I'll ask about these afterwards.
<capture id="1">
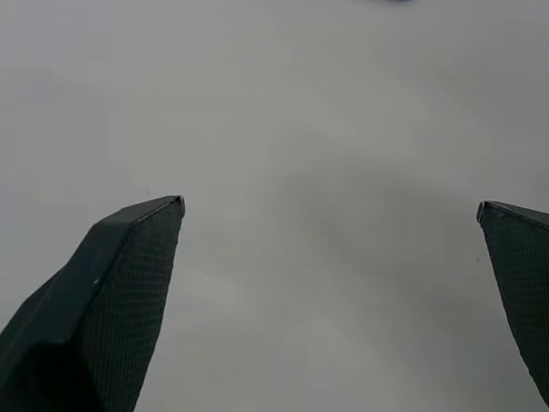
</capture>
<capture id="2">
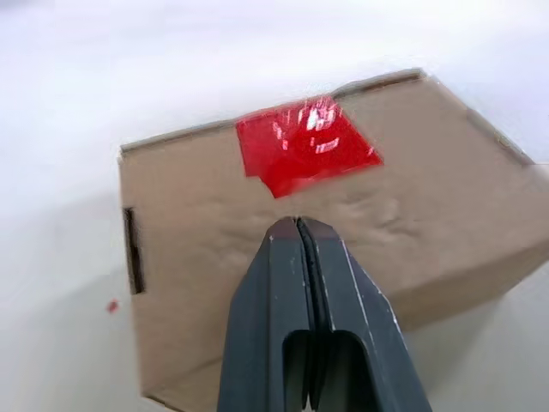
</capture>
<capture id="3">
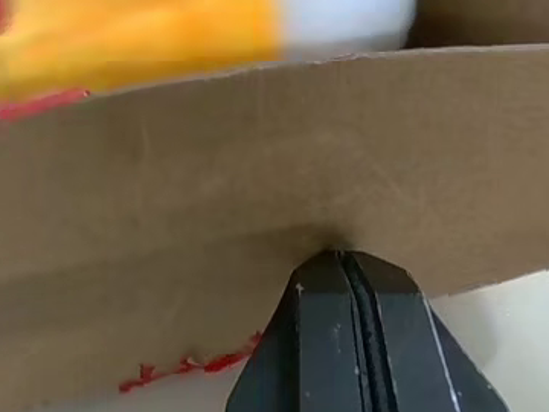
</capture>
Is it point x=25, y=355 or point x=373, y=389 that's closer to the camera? Point x=373, y=389
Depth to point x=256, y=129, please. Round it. 7 centimetres
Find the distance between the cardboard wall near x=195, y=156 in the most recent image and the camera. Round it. 7 centimetres
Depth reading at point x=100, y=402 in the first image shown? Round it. 6 centimetres
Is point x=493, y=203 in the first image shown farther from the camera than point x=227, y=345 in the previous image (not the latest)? Yes
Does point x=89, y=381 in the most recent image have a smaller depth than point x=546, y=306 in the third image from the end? No
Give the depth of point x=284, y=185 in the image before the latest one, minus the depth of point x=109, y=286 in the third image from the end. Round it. 5 centimetres
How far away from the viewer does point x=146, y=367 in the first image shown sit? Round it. 8 centimetres
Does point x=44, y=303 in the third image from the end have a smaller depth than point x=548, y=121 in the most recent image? Yes
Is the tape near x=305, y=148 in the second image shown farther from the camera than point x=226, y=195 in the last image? Yes
